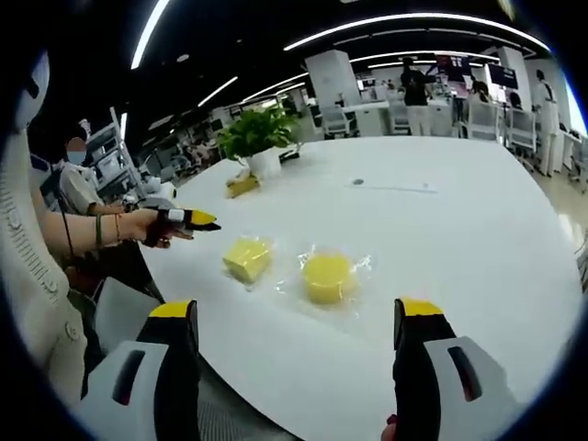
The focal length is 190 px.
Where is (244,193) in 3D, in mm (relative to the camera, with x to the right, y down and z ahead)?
(-214, -103, 806)

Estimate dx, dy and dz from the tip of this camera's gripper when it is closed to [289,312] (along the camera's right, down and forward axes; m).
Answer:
(-0.020, 0.098, 0.159)

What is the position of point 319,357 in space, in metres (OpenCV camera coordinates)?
(0.032, 0.188, 0.210)

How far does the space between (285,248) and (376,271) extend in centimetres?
20.6

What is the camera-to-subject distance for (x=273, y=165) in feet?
2.765

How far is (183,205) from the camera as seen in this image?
1.019 m

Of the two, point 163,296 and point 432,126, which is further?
point 432,126

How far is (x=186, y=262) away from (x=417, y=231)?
59.7 centimetres

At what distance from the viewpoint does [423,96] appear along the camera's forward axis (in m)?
1.814

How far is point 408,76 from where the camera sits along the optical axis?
1.769 m

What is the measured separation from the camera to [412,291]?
24.2 cm

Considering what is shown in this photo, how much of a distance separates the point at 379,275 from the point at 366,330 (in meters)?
0.101

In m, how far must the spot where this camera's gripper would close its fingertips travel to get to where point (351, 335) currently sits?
0.158

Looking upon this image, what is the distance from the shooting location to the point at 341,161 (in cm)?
78.3

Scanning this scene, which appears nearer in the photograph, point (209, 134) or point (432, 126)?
point (432, 126)

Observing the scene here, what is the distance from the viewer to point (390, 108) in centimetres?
248.3

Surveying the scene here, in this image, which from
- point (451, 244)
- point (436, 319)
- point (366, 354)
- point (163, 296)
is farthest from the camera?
point (163, 296)

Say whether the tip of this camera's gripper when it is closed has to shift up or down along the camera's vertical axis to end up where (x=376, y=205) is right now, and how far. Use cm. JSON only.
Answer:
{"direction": "up", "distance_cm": 8.6}

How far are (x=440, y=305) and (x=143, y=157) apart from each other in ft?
20.639

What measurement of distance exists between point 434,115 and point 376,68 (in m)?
3.660

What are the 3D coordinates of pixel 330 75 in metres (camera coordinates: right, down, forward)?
(0.945, -3.812, 4.146)

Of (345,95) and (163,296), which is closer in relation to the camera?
(163,296)

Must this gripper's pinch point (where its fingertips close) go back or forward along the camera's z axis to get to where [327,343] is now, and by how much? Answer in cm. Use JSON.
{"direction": "forward", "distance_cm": 9.8}

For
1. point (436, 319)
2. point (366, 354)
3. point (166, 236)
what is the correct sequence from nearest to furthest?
point (436, 319)
point (366, 354)
point (166, 236)

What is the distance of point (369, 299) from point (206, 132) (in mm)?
6024

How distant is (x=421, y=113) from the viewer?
1.967 m

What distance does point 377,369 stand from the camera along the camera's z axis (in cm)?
16.9
